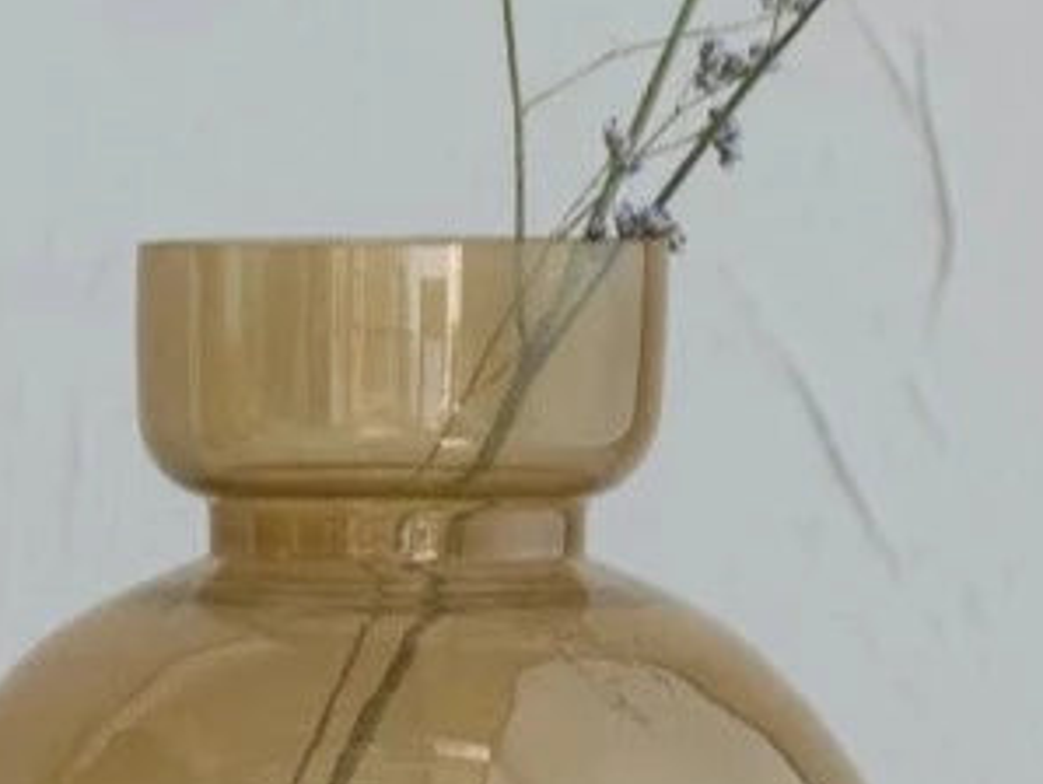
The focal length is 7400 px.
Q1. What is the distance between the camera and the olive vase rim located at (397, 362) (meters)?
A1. 1.60m

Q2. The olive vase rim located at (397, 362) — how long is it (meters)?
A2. 0.11m

